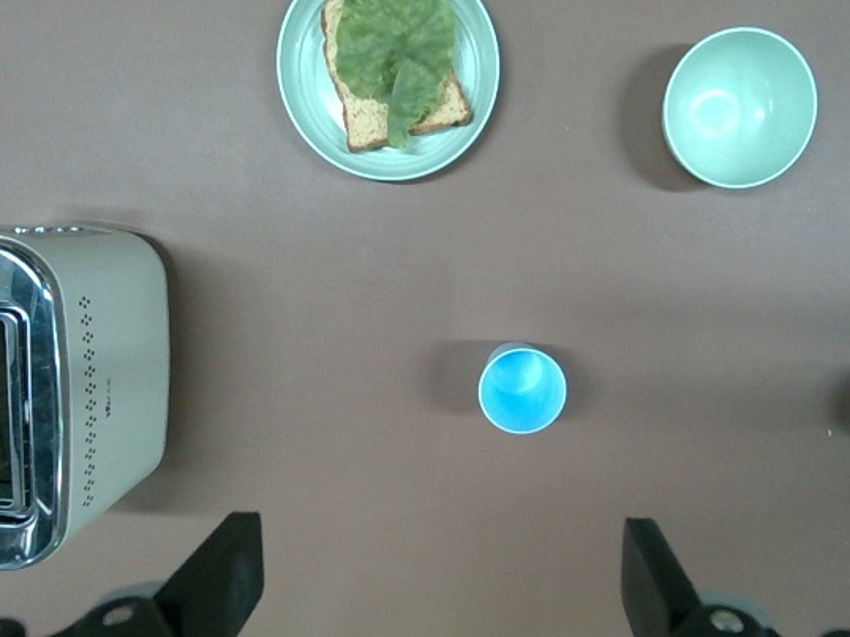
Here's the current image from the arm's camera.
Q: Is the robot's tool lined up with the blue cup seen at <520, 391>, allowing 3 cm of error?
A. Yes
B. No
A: B
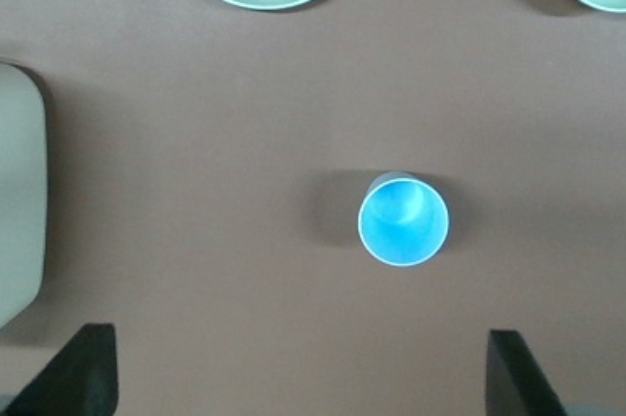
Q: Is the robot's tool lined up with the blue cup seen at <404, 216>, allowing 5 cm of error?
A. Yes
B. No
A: B
